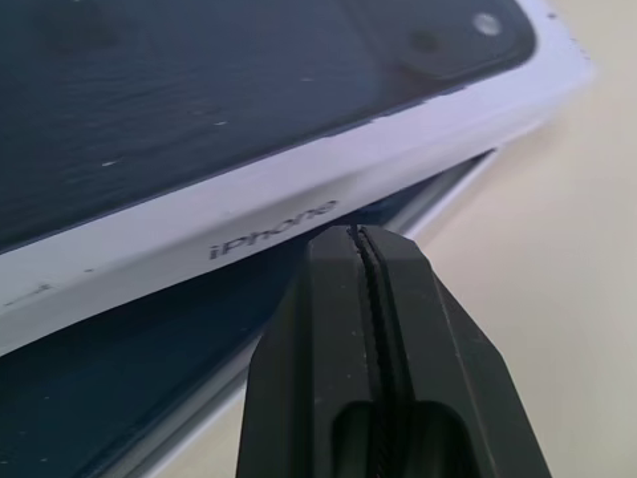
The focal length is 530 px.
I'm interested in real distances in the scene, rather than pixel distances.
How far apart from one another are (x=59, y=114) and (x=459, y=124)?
8.6 cm

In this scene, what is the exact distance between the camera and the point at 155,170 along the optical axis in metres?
0.097

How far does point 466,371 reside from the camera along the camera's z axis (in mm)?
65

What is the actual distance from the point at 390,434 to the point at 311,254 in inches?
1.10

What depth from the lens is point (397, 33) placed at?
4.88 inches

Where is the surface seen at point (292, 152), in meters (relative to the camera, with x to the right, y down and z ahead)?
(-0.005, -0.018, 0.106)

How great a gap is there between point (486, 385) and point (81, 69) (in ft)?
0.296

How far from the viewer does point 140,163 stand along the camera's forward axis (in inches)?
3.78

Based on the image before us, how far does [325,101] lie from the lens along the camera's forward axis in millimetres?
112

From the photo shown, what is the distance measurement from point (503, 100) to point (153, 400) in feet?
0.353

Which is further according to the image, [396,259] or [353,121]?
[353,121]

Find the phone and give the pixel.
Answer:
(61, 422)

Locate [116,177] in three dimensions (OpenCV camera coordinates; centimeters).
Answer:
(-3.7, -1.1, 9.4)

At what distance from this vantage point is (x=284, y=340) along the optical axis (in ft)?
0.225

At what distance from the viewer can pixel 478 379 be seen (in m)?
0.064

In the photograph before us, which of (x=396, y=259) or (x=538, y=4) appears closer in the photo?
(x=396, y=259)

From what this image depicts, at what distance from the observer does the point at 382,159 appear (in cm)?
11.3

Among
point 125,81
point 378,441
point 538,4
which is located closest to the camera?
point 378,441
